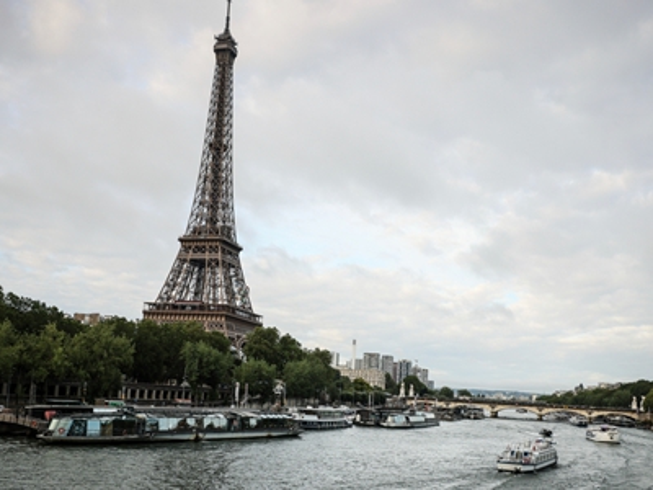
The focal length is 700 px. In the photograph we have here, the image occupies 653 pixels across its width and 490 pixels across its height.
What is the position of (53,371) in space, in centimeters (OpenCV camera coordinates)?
(-2816, 1304, 7265)

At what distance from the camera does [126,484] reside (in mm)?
37539

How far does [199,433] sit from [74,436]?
12.6 meters

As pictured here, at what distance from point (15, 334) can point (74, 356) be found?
989 centimetres

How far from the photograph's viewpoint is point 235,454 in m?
53.9

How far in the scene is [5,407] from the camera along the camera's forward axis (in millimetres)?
67907

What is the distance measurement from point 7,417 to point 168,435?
12.9 m

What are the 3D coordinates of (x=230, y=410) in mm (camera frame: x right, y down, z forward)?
(-10878, 18920, 79907)

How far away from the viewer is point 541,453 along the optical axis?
5618 cm

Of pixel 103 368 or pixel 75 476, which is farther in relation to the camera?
pixel 103 368

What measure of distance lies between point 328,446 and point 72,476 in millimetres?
31267

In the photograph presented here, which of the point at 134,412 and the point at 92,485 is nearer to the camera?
the point at 92,485

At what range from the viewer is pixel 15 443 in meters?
50.2

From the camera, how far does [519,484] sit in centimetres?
4662

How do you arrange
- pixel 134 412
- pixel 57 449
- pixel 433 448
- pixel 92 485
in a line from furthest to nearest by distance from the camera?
pixel 433 448, pixel 134 412, pixel 57 449, pixel 92 485

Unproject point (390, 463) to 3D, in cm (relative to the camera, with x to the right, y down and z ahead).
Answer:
(513, 1726, 5507)

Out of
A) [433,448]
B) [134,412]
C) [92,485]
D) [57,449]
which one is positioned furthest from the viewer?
[433,448]

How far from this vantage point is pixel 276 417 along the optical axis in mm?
73368

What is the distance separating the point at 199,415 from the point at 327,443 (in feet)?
44.2

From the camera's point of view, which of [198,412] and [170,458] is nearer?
[170,458]

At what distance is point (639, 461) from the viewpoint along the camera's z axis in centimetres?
6512

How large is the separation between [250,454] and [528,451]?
21600mm

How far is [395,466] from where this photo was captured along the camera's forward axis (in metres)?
53.0
